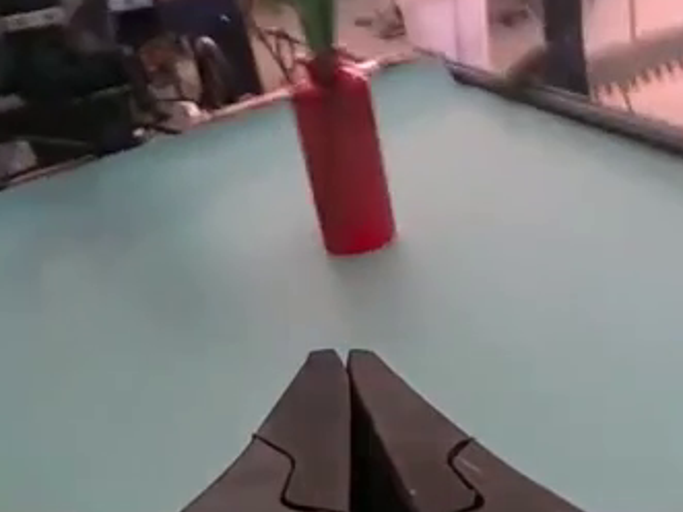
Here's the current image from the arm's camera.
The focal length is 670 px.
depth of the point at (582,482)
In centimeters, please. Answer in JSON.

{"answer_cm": 25.2}

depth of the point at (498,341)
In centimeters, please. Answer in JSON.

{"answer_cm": 33.6}

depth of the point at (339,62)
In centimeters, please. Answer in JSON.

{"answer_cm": 42.3}

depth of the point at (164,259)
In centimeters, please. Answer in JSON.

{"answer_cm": 48.9}

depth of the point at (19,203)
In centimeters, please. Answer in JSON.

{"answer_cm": 66.6}

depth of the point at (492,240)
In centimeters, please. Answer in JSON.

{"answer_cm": 42.0}

